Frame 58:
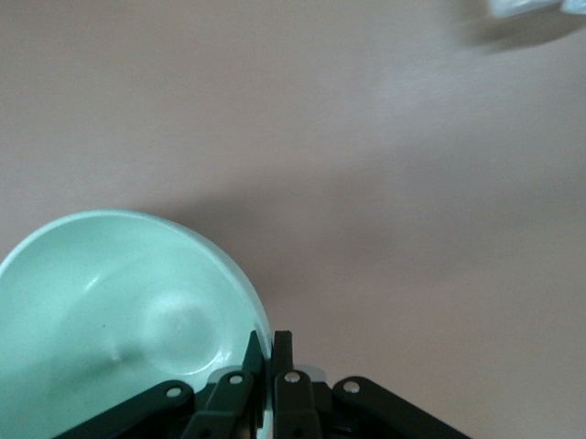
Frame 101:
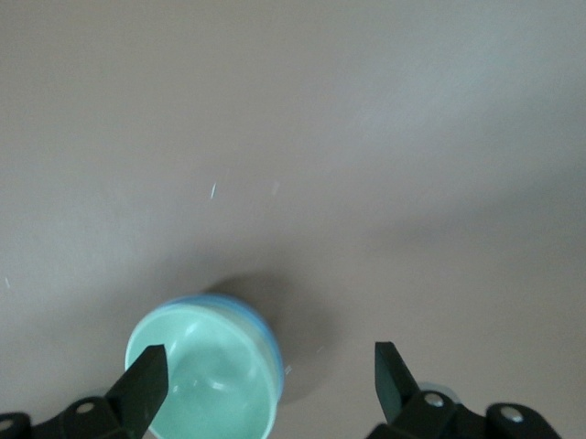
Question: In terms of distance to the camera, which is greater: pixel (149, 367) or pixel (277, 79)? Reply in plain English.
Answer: The more distant is pixel (277, 79).

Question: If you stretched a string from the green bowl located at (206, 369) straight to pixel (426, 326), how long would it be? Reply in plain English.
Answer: roughly 18.6 cm

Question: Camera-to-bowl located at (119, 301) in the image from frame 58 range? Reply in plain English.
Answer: I'd estimate 18.2 cm.

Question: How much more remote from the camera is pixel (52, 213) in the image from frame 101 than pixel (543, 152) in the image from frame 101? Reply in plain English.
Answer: Just about 4.8 cm.

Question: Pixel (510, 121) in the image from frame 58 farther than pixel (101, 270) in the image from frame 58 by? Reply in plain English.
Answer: About 14.9 cm further away.

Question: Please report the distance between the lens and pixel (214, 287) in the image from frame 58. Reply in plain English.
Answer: 18.2 cm or so.

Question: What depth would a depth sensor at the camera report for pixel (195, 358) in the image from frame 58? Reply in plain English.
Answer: That's 19.1 cm.

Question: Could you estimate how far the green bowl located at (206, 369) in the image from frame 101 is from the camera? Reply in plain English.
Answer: About 27.7 cm from the camera.

